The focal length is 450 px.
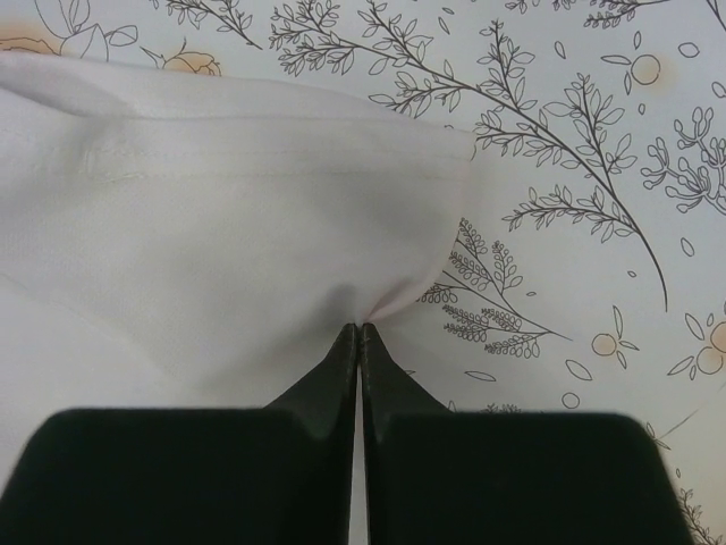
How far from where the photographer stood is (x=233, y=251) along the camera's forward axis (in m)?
0.148

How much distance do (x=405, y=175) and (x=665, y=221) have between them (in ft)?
0.287

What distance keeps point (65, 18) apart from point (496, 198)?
15.0cm

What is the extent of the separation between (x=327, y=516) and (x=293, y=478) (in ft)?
0.081

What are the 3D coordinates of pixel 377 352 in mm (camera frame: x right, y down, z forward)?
(4, 19, 115)

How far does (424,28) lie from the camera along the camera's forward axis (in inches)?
5.48

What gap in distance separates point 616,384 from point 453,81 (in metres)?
0.117

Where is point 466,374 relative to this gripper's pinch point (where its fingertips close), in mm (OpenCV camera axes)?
(37, 15, 6)

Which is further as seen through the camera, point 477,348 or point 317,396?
point 477,348

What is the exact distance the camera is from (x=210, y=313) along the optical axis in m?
0.151

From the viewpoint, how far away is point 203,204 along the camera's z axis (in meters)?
0.146

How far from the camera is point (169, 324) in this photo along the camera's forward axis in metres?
0.152

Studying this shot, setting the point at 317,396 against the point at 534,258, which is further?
the point at 534,258

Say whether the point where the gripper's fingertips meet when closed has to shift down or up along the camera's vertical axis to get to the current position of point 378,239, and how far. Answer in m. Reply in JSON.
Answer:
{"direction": "up", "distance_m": 0.032}

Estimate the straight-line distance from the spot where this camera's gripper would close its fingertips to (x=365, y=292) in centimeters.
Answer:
1.4

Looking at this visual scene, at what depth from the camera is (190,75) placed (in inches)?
5.60

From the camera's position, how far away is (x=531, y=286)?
0.493 feet

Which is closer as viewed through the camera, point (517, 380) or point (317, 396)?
point (317, 396)

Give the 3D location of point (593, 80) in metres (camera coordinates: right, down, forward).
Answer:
(0.073, -0.063, 0.140)

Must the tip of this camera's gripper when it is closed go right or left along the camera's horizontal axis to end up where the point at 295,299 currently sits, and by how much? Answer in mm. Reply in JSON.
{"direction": "left", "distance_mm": 21}

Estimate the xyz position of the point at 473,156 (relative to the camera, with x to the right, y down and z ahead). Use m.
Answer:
(0.036, -0.039, 0.144)

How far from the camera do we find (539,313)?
15.2 centimetres

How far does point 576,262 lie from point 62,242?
17.2cm

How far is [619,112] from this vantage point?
141 millimetres

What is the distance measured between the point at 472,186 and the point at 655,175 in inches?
2.35
